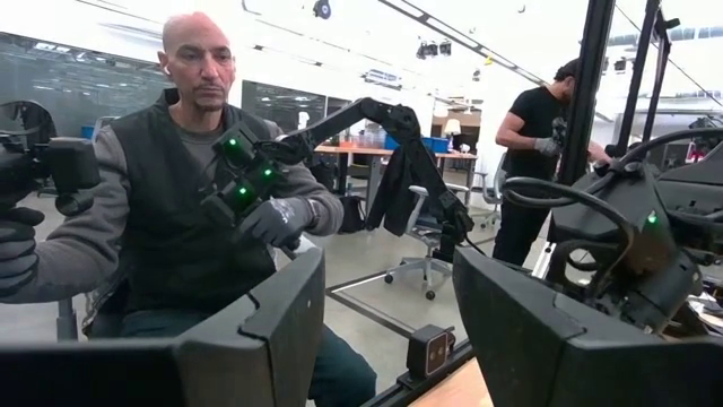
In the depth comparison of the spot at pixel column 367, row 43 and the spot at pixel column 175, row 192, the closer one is the spot at pixel column 175, row 192.
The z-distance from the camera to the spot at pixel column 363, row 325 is 2.28 m.
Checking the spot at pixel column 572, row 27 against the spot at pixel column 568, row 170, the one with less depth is the spot at pixel column 568, row 170.
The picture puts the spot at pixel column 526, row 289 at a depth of 0.08 m.
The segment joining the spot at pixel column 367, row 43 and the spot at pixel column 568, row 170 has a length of 5.15 m.
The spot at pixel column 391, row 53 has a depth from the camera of 5.50 m.
